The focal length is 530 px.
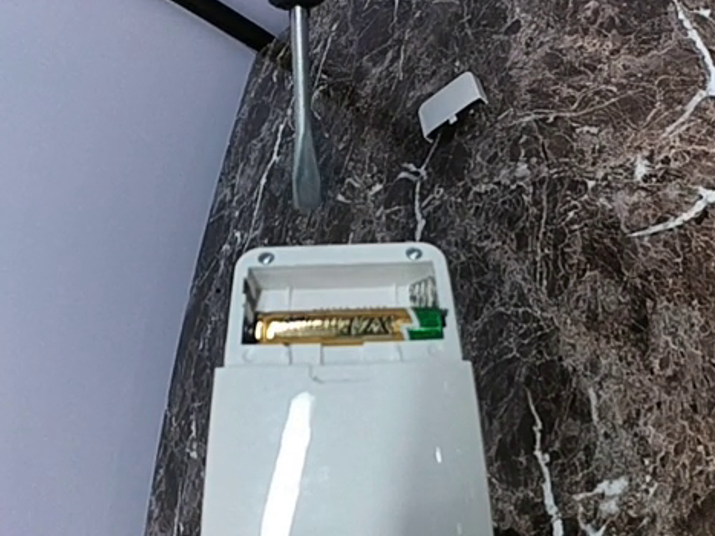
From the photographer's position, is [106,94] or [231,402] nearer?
[231,402]

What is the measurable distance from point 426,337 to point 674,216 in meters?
0.189

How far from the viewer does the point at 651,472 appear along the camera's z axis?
19.5 centimetres

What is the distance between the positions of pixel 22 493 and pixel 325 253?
553 mm

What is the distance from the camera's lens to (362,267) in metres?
0.126

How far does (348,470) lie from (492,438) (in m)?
0.194

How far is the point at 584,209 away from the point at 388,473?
22.7 centimetres

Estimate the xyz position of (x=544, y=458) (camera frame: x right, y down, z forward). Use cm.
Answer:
(9.3, 9.4, 23.8)

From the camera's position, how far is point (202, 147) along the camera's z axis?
73.4 centimetres

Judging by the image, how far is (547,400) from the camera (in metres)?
0.249

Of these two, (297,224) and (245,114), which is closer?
(297,224)

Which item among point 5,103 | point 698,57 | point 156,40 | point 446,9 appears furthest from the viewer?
point 156,40

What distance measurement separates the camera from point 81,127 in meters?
0.610

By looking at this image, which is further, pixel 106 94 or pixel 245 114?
pixel 245 114

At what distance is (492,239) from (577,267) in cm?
6.4

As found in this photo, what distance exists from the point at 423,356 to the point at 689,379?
164 millimetres

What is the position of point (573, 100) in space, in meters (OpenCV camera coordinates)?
(0.136, -0.106, 0.301)

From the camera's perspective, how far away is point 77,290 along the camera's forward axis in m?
0.568

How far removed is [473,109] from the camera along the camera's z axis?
1.205 feet

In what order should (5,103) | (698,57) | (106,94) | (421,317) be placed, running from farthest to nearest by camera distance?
(106,94) > (5,103) > (698,57) > (421,317)

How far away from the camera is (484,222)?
0.324 metres

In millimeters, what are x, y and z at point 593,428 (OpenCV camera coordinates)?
(113, 75, 225)

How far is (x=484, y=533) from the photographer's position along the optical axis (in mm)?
84
